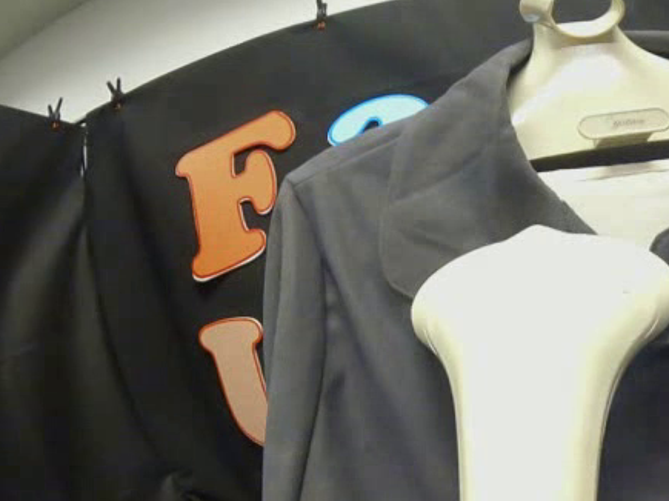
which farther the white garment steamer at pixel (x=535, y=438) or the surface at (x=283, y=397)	the surface at (x=283, y=397)
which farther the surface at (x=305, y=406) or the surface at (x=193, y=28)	the surface at (x=193, y=28)
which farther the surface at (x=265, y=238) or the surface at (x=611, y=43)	the surface at (x=265, y=238)
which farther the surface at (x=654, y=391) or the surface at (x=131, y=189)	the surface at (x=131, y=189)
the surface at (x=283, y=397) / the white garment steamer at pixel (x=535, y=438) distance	151 millimetres
